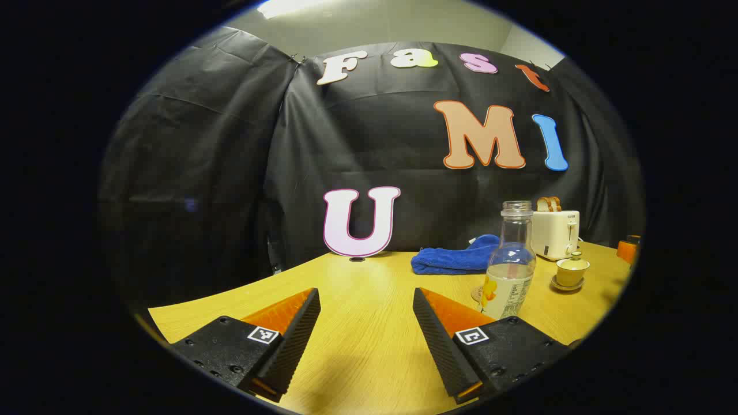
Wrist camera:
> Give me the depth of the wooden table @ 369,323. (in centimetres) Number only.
22.4
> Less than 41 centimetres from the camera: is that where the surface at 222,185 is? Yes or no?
no
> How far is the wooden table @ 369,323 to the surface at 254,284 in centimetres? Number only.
27.9
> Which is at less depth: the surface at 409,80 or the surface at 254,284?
surface at 254,284
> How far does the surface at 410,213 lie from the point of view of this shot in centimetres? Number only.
70.7
